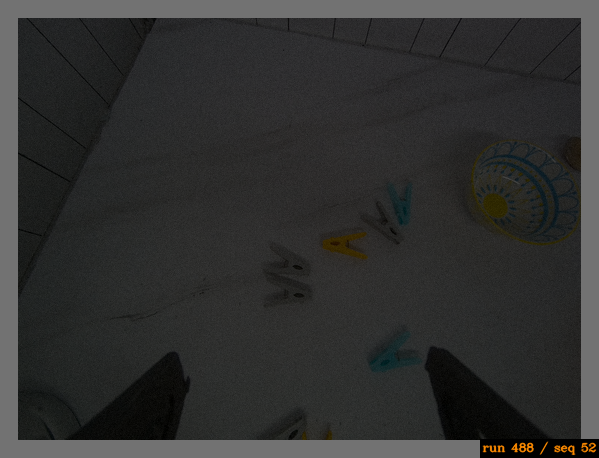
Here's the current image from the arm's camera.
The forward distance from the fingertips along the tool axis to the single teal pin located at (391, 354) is 114 millimeters.
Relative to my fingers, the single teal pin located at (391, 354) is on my right.
